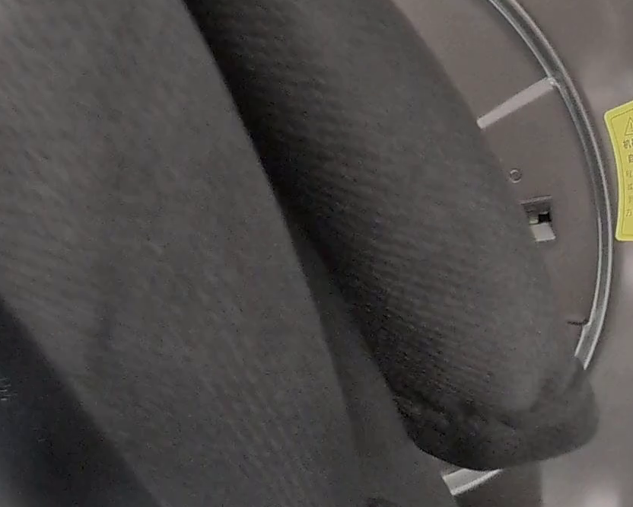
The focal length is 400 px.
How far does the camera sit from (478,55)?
15.8cm

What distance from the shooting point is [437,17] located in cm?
15.7

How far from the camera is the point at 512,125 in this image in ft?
0.55

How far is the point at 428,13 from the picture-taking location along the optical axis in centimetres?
15.8
